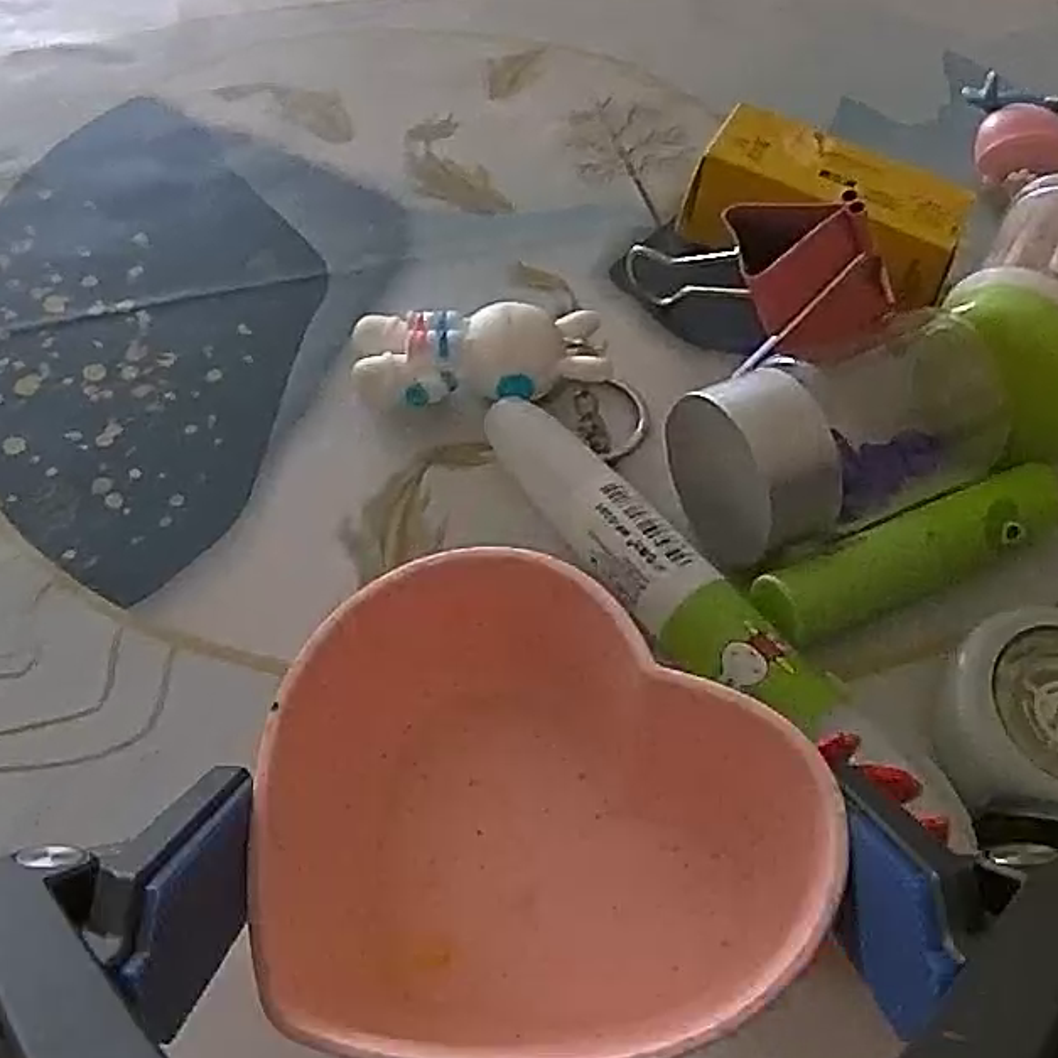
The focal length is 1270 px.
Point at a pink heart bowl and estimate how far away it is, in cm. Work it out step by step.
Pixel: (525, 854)
Endpoints: (258, 805), (843, 822)
Size in the image = sqrt((843 - 258)^2 + (822 - 805)^2) = 585 px
Real size: about 6.5 cm
Depth = focal length * real size / size in the image = 1270 * 6.5 / 585 = 14.1 cm
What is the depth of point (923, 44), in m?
0.423
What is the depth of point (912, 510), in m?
0.264
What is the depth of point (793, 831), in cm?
13.3
